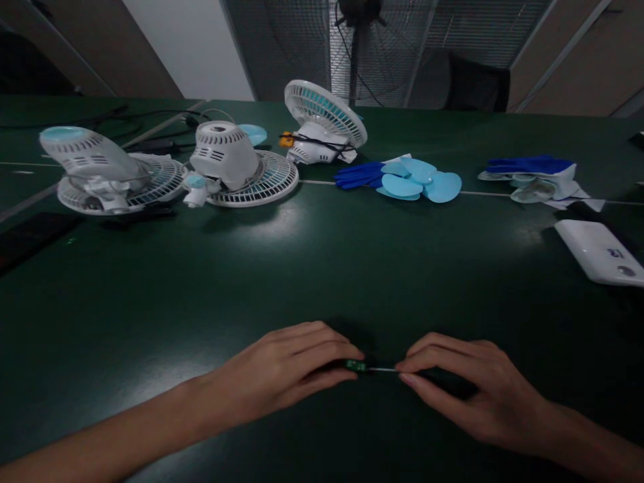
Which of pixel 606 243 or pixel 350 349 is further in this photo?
pixel 606 243

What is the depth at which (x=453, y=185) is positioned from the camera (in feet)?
1.341

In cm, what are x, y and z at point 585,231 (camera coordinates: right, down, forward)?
(45.7, -2.4, 31.9)

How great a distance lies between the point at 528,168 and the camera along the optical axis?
15.94 inches

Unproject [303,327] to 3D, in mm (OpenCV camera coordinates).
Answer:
(-19, 121, 231)

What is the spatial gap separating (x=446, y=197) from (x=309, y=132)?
358 millimetres

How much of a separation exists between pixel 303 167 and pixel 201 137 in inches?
9.19

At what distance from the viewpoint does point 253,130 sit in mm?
606

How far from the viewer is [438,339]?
211 millimetres

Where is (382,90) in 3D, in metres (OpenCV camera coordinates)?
(0.373, -1.254, 1.200)

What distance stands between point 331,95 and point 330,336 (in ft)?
1.663

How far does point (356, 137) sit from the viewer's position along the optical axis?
45.4 centimetres

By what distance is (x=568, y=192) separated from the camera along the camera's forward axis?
0.394m

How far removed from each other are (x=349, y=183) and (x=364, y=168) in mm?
79

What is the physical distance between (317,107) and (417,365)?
0.553 m

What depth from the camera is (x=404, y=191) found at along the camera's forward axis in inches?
15.82

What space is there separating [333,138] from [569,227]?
514 millimetres

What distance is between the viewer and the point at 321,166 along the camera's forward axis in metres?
0.522

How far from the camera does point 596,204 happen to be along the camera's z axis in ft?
1.225
